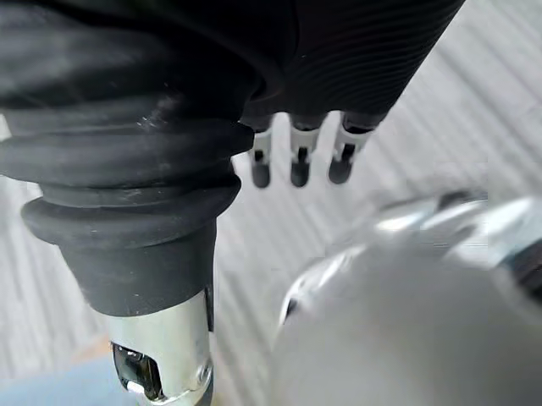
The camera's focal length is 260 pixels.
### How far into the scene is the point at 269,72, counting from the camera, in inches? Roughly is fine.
Roughly 3 in from the viewpoint.

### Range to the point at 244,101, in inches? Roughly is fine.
3 in or so.

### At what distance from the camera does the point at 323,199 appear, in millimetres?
I'd estimate 592 mm.

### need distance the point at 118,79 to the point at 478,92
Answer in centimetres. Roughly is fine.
Around 67 cm, point to point.

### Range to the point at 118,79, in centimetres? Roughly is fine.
About 5 cm.

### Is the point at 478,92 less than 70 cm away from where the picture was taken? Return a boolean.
true

